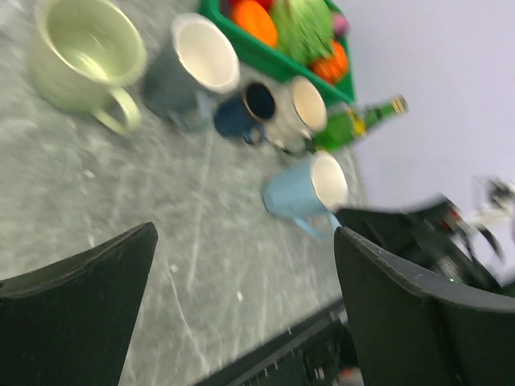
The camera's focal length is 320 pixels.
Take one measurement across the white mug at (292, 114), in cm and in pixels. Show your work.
True size ≈ 11.4 cm
Endpoints: (268, 139), (317, 90)
Size in the image = √((317 - 268)² + (139 - 90)²) = 69 px
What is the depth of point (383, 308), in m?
0.091
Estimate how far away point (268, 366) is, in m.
0.438
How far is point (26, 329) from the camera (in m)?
0.067
